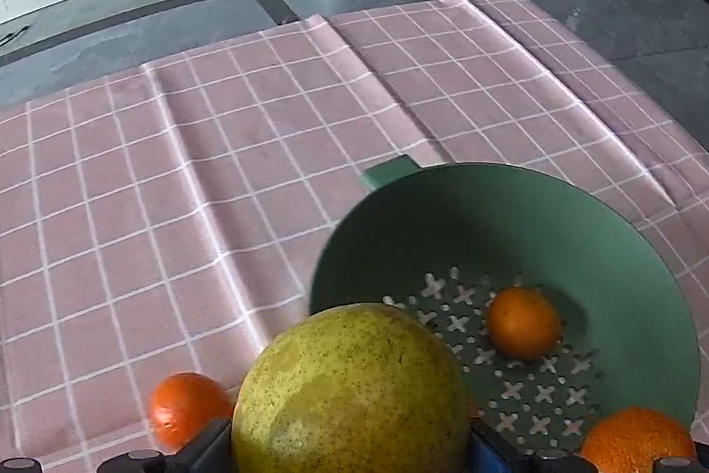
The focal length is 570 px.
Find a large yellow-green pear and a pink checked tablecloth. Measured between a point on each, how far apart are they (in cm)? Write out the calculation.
Large yellow-green pear: pixel (349, 426), depth: about 11.4 cm
Pink checked tablecloth: pixel (44, 258), depth: about 34.3 cm
Offset across the image: about 21.2 cm
Depth offset = 34.3 - 11.4 = 22.9 cm
Straight-line distance = sqrt(offset across the image^2 + depth offset^2) = sqrt(21.2^2 + 22.9^2) = 31.2 cm
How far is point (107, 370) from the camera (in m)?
0.304
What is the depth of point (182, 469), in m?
0.103
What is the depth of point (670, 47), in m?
1.341
